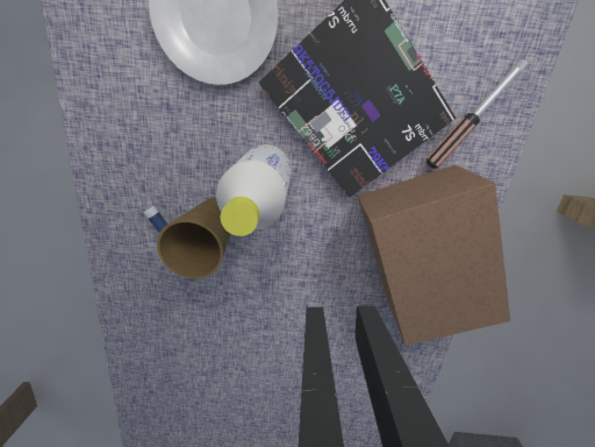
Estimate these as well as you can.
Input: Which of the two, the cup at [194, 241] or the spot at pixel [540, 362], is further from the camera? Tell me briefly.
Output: The spot at pixel [540, 362] is further away.
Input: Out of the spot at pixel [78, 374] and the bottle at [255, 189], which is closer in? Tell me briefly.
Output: Pretty sure it's the bottle at [255, 189].
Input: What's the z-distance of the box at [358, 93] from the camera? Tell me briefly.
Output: It's roughly 35.4 cm from the lens.
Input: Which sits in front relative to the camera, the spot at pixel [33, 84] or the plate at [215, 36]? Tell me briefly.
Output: The plate at [215, 36] is in front.
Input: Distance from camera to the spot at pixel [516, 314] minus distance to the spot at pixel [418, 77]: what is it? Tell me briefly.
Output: The spot at pixel [516, 314] is 125.2 cm farther back.
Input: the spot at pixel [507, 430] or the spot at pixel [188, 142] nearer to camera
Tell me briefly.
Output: The spot at pixel [188, 142] is closer.
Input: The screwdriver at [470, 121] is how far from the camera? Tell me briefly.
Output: Its depth is about 36.7 cm.
